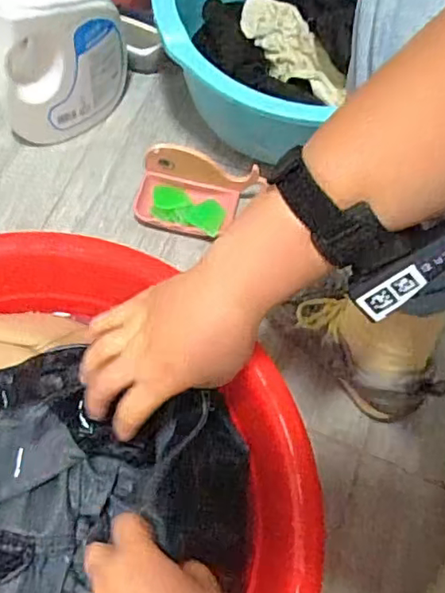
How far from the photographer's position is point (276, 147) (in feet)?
2.522

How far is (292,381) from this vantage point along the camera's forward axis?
0.685m

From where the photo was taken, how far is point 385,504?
2.117 ft

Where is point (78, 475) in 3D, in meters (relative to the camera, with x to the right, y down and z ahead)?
(-0.124, 0.152, 0.476)

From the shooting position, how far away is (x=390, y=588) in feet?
1.999

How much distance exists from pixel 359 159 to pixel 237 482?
30.4cm

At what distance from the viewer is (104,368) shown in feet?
1.330

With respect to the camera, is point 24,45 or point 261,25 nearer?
point 24,45

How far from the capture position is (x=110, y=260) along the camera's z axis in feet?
1.722

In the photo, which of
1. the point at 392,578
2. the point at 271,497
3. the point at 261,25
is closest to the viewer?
the point at 271,497

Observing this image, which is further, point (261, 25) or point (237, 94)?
point (261, 25)

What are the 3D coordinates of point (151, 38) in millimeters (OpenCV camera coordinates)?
(-102, -348, 793)

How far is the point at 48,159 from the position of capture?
761 mm

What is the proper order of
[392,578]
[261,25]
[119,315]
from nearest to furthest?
[119,315] < [392,578] < [261,25]

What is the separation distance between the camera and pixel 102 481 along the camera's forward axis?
474mm

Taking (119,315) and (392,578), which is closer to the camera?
(119,315)

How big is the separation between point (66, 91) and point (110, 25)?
9.2cm

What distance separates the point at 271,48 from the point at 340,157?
0.457m

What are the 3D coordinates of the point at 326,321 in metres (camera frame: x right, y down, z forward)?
(0.102, 0.027, 0.626)

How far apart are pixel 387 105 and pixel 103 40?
18.97 inches

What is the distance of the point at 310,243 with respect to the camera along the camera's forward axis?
1.115 ft

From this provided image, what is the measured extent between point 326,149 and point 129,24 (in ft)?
1.814

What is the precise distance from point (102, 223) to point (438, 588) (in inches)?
21.09
